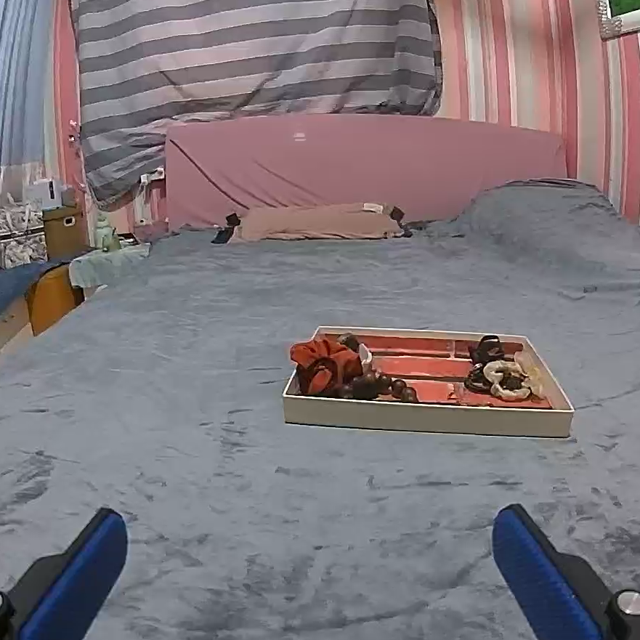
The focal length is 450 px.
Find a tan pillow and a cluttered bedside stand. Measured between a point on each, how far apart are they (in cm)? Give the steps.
Tan pillow: pixel (317, 222), depth ≈ 180.7 cm
Cluttered bedside stand: pixel (45, 264), depth ≈ 179.9 cm
Offset in the image plane ≈ 128.0 cm
Depth offset = 180.7 - 179.9 = 0.8 cm
Straight-line distance = sqrt(offset in the image plane^2 + depth offset^2) = sqrt(128.0^2 + 0.8^2) = 128.0 cm
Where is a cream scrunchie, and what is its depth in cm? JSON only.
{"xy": [506, 381], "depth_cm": 54.2}
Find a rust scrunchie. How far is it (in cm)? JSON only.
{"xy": [322, 362], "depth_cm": 54.8}
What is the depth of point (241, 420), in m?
0.517
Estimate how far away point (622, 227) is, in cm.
131.6
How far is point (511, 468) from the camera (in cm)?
40.7
